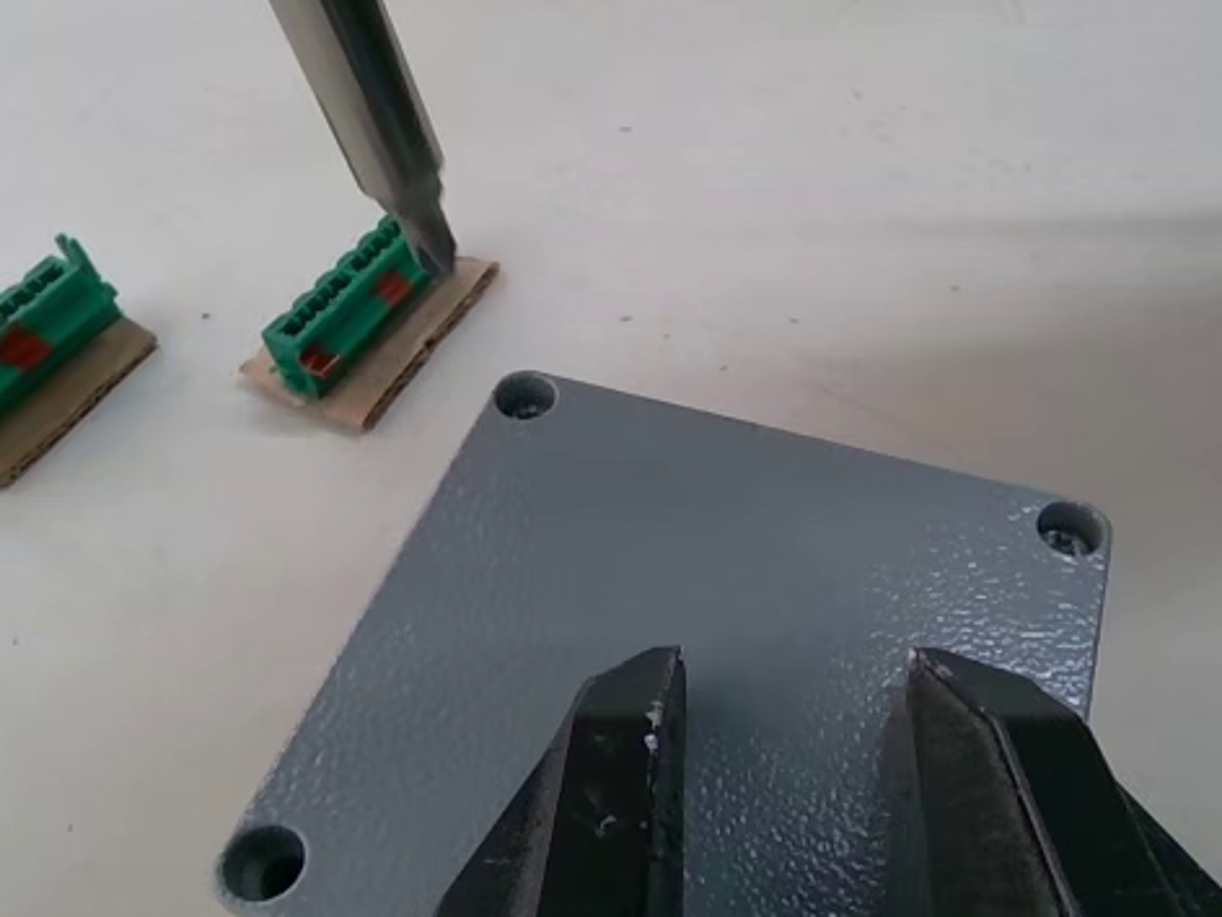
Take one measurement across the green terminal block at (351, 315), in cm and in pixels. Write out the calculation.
True size ≈ 1.5 cm
Opposite edges: (319, 281), (376, 341)
Size in pixels = √((376 - 319)² + (341 - 281)²) = 83 px
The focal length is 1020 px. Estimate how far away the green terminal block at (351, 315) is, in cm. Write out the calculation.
Depth = focal length × true size / size in pixels = 1020 × 1.5 / 83 = 18.4 cm
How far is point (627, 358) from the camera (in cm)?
20.1
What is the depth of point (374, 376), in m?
0.193
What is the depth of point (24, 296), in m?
0.188
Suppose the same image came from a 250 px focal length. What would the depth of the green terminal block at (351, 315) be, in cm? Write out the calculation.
Depth = focal length × true size / size in pixels = 250 × 1.5 / 83 = 4.5 cm
